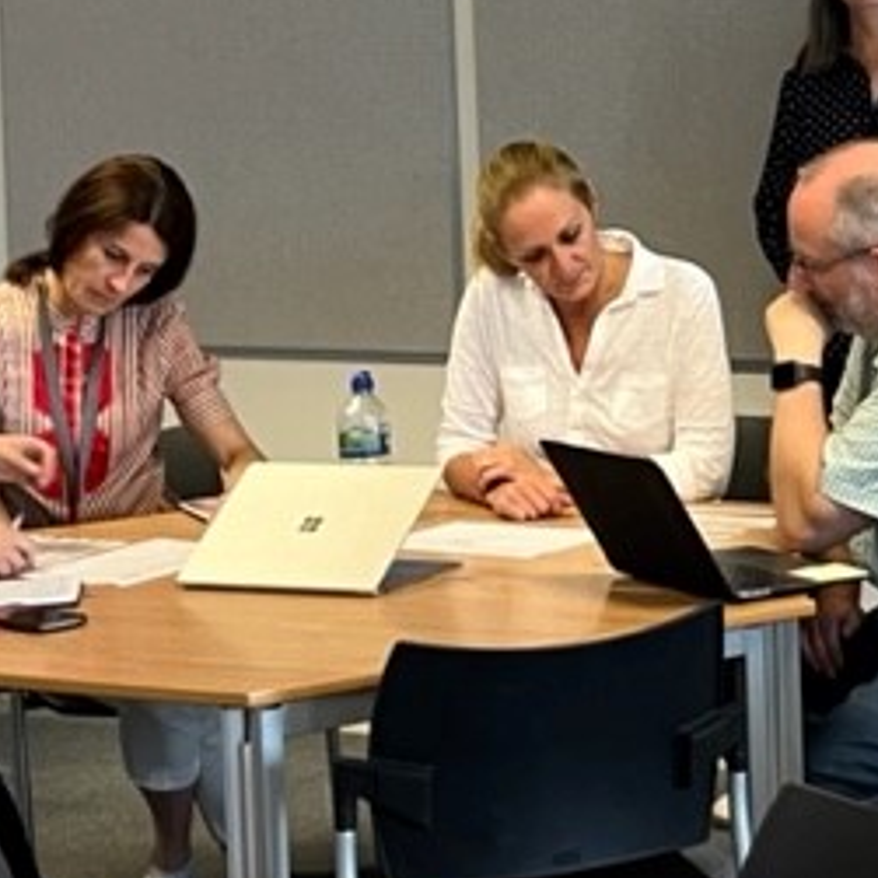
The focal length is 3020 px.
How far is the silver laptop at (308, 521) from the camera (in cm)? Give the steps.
Edge pixels: (178, 581), (437, 473)
Real span ≈ 41.9 cm
Apparent span = √((437 - 178)² + (581 - 473)²) = 281 px
Distance = focal length · real span / apparent span = 3020 · 41.9 / 281 = 450.3 cm
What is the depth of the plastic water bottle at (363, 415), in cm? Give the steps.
Edge pixels: (364, 369), (363, 462)
Real span ≈ 16.3 cm
Apparent span = √((364 - 363)² + (462 - 369)²) = 93 px
Distance = focal length · real span / apparent span = 3020 · 16.3 / 93 = 529.3 cm
